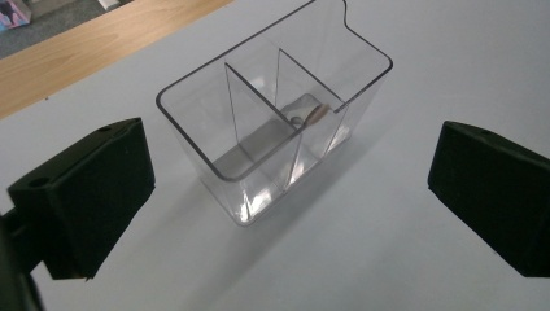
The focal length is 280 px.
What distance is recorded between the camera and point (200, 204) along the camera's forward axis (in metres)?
0.22

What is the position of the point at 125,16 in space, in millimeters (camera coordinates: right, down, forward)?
(-178, -166, 332)

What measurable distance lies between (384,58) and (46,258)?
18.2 cm

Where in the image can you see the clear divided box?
(273,122)

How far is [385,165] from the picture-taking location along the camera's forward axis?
0.781 feet

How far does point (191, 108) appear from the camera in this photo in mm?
160

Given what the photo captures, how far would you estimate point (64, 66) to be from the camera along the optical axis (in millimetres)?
298

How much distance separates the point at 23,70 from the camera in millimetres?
294

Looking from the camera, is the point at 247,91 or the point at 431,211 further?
the point at 431,211

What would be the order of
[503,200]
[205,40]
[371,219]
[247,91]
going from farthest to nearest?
[205,40], [371,219], [247,91], [503,200]

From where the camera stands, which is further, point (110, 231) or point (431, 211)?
point (431, 211)

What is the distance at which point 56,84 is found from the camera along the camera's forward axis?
11.32 inches

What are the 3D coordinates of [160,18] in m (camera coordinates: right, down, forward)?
(-0.136, -0.162, 0.331)

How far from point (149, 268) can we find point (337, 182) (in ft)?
0.51

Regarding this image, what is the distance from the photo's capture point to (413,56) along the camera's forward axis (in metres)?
0.29

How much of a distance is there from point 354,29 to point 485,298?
0.889ft

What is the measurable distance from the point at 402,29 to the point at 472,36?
7.8cm

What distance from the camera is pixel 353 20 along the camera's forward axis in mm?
314
